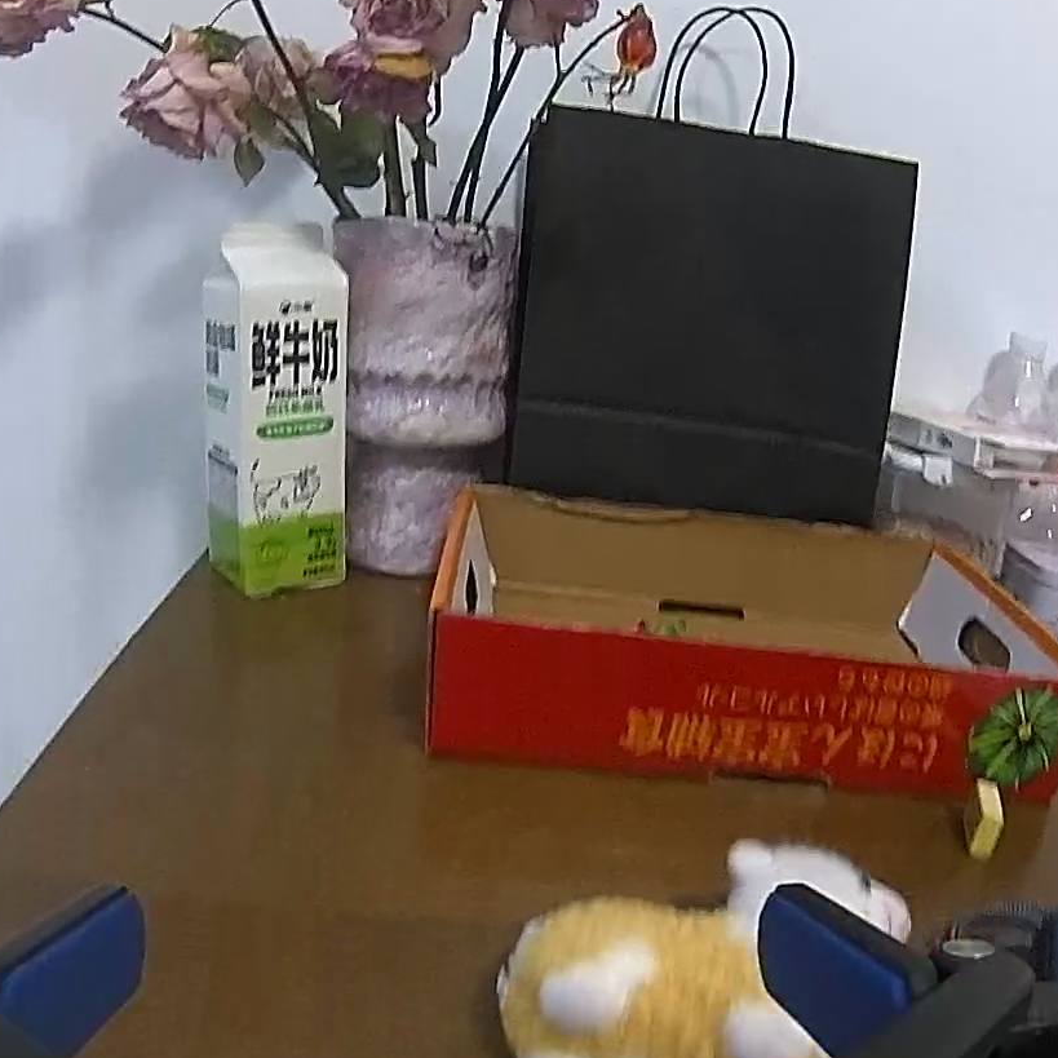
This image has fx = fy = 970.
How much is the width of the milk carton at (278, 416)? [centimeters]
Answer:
Best guess: 9.1cm.
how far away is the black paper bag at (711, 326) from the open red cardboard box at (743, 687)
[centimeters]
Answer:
Roughly 29.0cm in a straight line.
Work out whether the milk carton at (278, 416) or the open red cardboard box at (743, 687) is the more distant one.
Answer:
The milk carton is further.
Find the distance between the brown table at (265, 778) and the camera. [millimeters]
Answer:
414mm.
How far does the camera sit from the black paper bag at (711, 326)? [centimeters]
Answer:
That's 58.5cm.
